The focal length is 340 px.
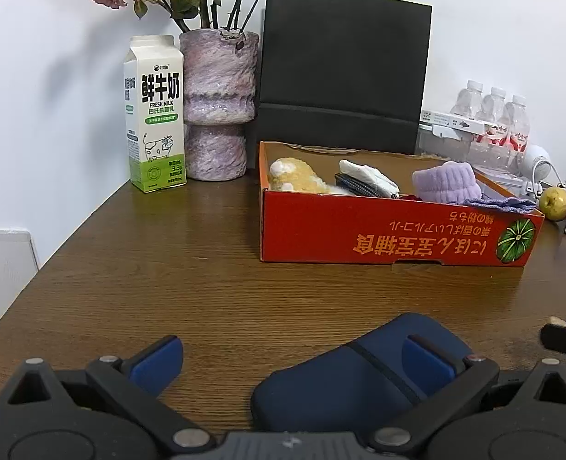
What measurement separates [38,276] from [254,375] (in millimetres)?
238

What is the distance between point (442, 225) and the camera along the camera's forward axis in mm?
311

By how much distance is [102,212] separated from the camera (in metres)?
0.410

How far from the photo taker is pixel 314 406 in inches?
5.89

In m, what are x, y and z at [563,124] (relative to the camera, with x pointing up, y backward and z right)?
(0.275, -0.602, 0.681)

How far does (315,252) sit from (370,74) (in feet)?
1.046

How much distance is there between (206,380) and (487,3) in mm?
794

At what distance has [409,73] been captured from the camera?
0.467m

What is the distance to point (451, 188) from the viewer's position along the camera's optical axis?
35.3cm

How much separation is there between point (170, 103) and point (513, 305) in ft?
1.617

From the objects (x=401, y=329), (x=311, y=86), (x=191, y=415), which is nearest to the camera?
(x=191, y=415)

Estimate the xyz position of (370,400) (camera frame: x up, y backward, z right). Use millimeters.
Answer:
(-84, -152, 43)

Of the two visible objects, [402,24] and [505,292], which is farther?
[402,24]

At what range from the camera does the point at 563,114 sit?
0.591m

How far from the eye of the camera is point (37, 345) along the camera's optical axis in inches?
7.69

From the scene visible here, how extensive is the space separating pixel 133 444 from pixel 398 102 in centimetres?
54.0

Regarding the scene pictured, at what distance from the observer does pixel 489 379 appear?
7.5 centimetres

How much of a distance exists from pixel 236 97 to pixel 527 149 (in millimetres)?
610

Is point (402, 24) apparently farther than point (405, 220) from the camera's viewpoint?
Yes

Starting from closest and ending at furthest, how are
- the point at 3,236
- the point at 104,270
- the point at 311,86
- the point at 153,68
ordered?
the point at 104,270 → the point at 153,68 → the point at 311,86 → the point at 3,236

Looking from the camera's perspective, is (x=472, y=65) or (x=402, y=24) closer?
(x=402, y=24)

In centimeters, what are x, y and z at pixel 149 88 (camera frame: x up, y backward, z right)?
(19.7, -42.1, -18.3)

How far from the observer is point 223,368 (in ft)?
0.662
